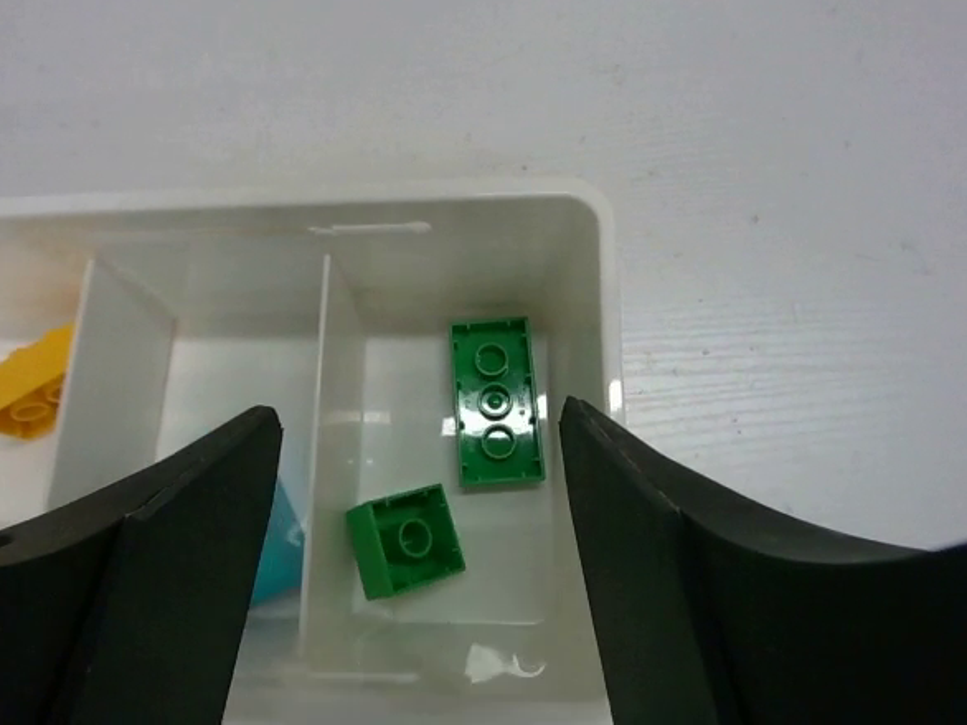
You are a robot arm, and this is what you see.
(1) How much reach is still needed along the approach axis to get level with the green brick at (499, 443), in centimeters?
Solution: About 4.6 centimeters
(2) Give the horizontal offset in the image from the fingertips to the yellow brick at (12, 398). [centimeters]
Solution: Left: 16.2 centimeters
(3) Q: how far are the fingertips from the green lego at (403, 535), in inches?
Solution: About 3.8 inches
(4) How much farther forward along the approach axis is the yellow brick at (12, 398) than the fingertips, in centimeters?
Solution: About 6.1 centimeters
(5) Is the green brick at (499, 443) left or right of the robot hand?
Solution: Right
